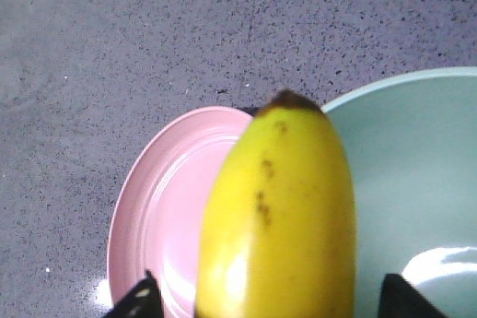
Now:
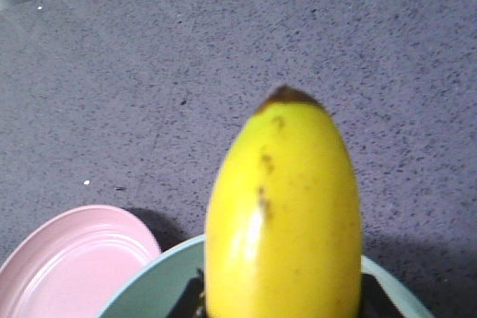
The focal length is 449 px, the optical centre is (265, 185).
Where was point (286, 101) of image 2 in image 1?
moved
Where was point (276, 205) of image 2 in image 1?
moved
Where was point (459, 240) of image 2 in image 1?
out of view
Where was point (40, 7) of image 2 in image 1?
out of view
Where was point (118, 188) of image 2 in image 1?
[219, 91]
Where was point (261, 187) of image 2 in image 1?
moved
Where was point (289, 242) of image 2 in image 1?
moved
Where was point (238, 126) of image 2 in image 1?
out of view
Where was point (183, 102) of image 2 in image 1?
out of view
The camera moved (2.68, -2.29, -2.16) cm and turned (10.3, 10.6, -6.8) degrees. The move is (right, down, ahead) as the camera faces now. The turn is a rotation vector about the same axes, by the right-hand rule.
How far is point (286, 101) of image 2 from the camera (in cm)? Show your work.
Same point in image 1: it moved, so can't triangulate
Depth by eye ≈ 9.5 cm
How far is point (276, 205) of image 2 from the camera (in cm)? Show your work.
Same point in image 1: it moved, so can't triangulate
Depth by eye ≈ 8.3 cm
